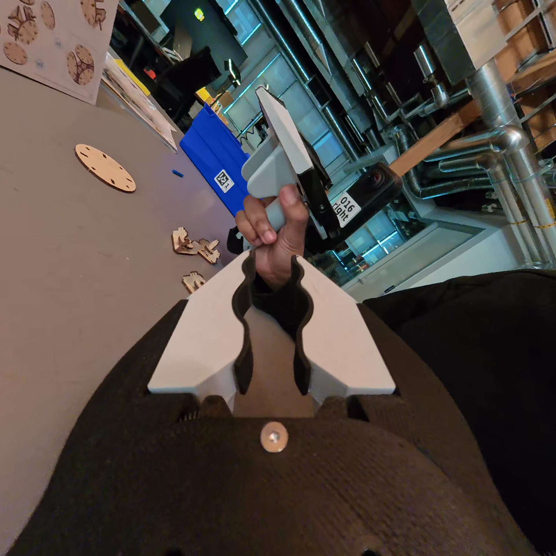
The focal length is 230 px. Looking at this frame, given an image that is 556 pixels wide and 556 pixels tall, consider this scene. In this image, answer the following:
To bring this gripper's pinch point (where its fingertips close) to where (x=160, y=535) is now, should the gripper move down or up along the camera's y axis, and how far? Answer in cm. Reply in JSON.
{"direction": "down", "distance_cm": 5.7}

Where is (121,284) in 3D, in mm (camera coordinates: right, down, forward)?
(-106, 4, 158)

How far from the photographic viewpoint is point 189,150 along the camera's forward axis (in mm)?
513

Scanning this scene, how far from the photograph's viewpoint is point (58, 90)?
9.63 inches

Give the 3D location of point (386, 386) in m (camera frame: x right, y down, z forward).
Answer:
(0.030, 0.030, 0.064)

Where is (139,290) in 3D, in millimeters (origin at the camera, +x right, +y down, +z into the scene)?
(-99, 9, 167)

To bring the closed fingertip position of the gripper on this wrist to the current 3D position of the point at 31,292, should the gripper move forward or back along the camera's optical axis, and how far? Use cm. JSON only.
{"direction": "back", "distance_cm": 4.1}

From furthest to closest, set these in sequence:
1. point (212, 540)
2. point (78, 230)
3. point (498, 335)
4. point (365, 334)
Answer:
point (498, 335), point (78, 230), point (365, 334), point (212, 540)

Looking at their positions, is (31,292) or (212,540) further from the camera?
(31,292)

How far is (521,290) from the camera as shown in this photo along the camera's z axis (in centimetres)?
28.3

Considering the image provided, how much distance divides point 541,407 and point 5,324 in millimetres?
369

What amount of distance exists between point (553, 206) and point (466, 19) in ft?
5.683

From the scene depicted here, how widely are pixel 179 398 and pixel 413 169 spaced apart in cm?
452.1

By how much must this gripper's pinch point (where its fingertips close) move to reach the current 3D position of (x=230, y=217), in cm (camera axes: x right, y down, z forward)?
(-10.1, -11.5, 34.3)

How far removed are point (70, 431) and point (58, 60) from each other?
33.8 cm

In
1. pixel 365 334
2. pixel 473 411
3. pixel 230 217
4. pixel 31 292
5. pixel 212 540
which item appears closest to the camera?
pixel 212 540

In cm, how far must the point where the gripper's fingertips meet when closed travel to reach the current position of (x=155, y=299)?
9.9

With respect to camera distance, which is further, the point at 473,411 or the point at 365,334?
the point at 473,411

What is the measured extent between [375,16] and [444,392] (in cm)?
494.6

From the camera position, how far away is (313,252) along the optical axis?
12.36 inches

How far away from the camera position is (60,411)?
9.4 cm

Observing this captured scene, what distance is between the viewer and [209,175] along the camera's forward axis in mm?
511

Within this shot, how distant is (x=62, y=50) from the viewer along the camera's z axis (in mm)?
231

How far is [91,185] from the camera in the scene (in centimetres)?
19.6

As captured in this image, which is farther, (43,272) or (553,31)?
(553,31)

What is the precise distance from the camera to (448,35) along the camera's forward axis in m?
1.919

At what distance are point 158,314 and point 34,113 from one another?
200 mm
